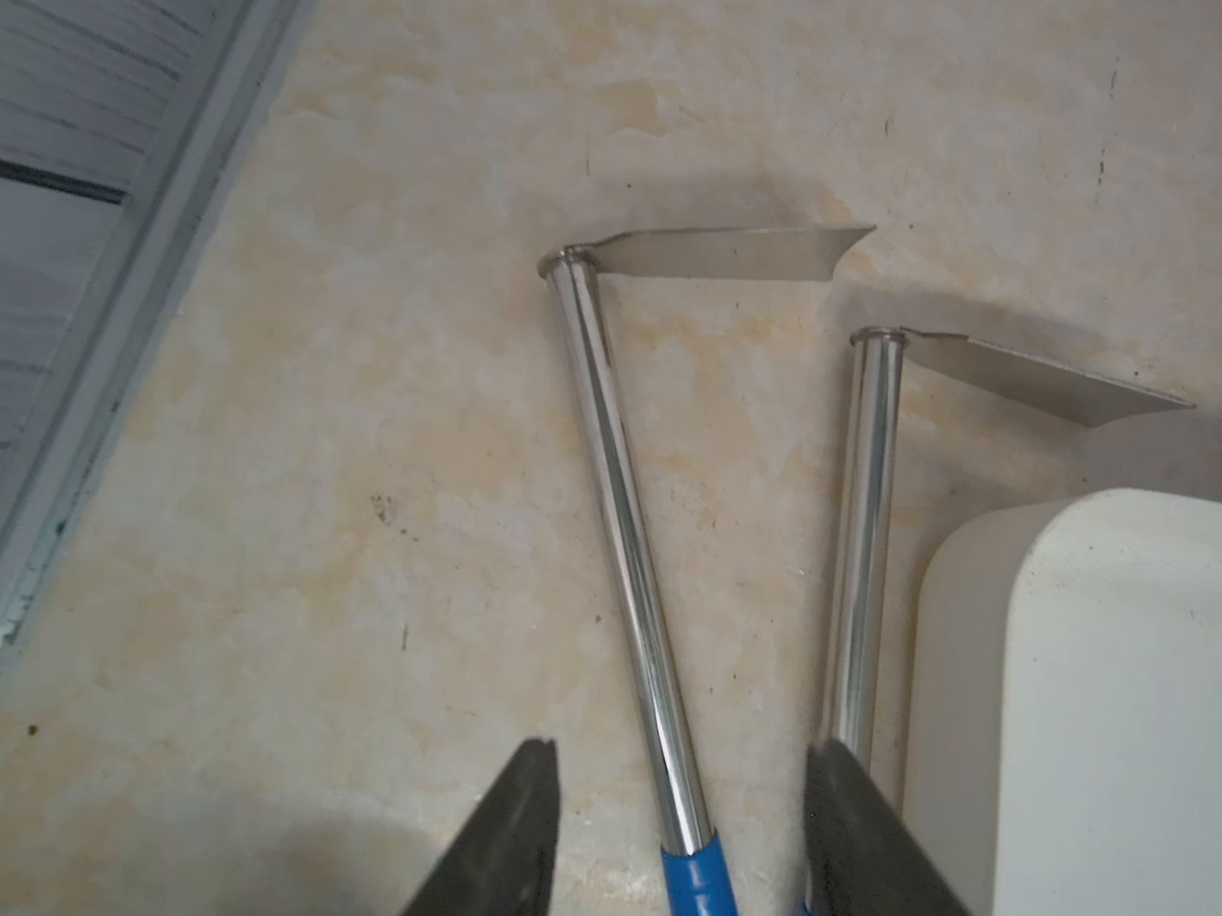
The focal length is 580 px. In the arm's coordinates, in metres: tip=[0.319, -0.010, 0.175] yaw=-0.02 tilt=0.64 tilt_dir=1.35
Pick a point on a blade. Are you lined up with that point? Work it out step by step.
Blade: at (1091, 400)
Where the gripper would land if it went straight down: (603, 596)
Error right in the image ≈ 0.223 m
Error up in the image ≈ 0.082 m
Image right, in the arm's axes = (cos(yaw), sin(yaw)) = (cos(-0.02), sin(-0.02)) = (1.000, -0.020)
Image up, in the arm's axes = (-sin(yaw), cos(yaw)) = (0.020, 1.000)
Move = error right × image right + error up × image up = 0.223 × (1.000, -0.020) + 0.082 × (0.020, 1.000) = (0.225, 0.078) m
Target = tip + move = (0.319, -0.010) + (0.225, 0.078) = (0.544, 0.068) m
Distance to move = √(0.225² + 0.078²) = 0.238 m
Lined up (within 0.02 m)? 0.238 ≥ 0.02, so no
